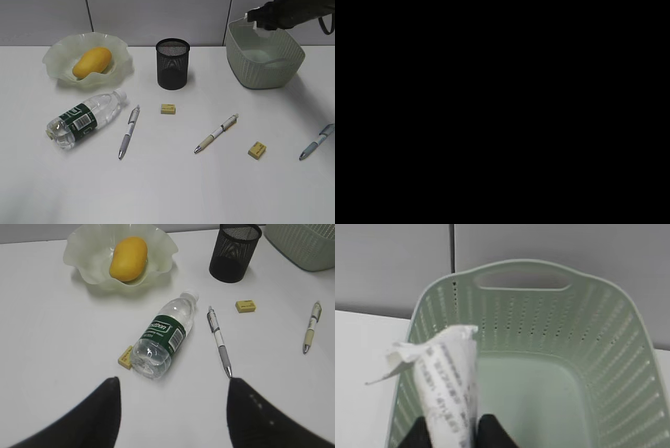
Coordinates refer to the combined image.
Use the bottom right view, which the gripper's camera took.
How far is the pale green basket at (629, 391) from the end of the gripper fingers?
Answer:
roughly 6.6 in
